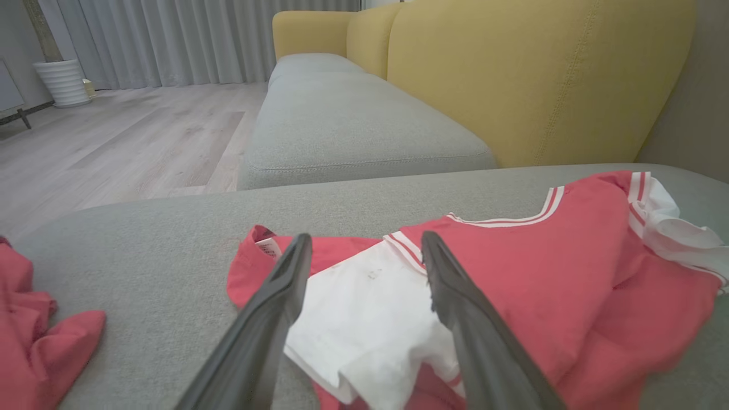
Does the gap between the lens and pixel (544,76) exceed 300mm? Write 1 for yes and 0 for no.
1
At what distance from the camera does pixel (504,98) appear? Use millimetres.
I'd estimate 631mm.
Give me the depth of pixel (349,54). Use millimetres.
The camera is 2285mm from pixel (349,54).
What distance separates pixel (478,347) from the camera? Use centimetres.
Close to 6.4cm.
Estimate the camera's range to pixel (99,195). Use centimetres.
Depth: 107.0cm.
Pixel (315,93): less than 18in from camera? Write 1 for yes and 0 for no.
0
